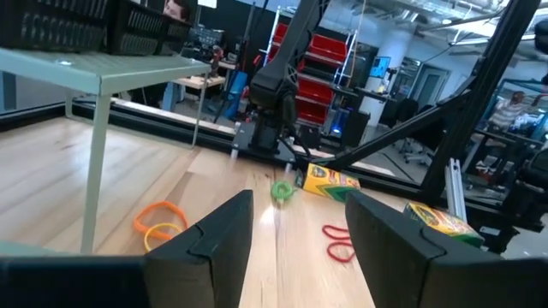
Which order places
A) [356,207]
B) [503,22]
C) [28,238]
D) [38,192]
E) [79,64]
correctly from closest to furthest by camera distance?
[356,207] → [79,64] → [28,238] → [38,192] → [503,22]

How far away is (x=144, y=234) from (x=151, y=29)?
23.4 centimetres

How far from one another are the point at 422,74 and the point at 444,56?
365 mm

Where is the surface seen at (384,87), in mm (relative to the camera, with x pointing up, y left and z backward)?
(889, -1390, -3566)

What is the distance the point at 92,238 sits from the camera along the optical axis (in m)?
0.213

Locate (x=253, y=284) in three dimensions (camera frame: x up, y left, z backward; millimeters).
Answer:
(-116, 20, -250)

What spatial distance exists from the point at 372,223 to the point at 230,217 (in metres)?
0.042

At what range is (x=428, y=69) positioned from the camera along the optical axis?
12.874 feet

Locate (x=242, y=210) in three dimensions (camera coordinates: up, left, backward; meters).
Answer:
(-0.017, 0.011, -0.087)

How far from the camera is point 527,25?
18.11 inches

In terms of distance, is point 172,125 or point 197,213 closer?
point 197,213

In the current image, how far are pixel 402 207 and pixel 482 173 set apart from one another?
13.101ft

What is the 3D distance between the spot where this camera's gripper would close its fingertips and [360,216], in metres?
0.026

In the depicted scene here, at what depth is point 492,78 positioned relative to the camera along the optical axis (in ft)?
1.606

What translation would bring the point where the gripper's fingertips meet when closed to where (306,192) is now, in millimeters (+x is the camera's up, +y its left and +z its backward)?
(-42, -40, -358)

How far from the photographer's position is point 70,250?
230 mm

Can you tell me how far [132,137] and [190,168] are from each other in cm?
14.1

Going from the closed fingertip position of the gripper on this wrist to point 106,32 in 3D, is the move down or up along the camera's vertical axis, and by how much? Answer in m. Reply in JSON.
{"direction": "up", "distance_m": 0.133}

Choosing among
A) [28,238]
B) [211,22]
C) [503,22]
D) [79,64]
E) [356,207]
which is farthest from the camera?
[211,22]

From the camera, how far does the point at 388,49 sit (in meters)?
3.926

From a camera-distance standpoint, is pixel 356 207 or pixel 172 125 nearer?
pixel 356 207

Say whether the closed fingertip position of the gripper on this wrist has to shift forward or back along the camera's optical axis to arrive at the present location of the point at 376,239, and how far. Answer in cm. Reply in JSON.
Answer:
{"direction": "back", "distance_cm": 2.9}

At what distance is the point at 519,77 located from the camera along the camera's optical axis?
365.1cm

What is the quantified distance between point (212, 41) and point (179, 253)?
375.9 cm

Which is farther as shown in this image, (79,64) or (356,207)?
(79,64)

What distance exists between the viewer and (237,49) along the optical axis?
356.1cm

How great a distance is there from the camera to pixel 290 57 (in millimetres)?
500
